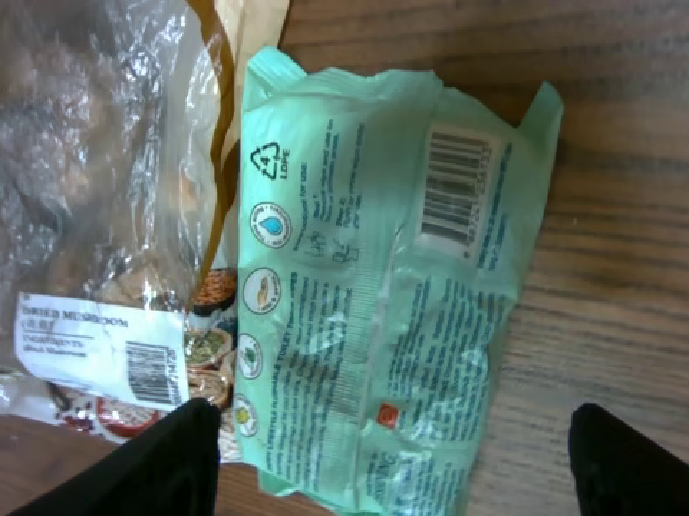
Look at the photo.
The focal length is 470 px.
Can you tell if the black barcode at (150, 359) is to the left of your hand?
1. Yes
2. No
1
Taking the green packet as reference, does the black barcode lie to the right or left of it in the picture?
1. left
2. right
1
With the black barcode as the fixed target, is the green packet moved down or up in the image?
1. down
2. up
1
Does 0.021 metres of forward motion overshoot the green packet, in terms of where the gripper's fingertips end up?
1. No
2. Yes
1
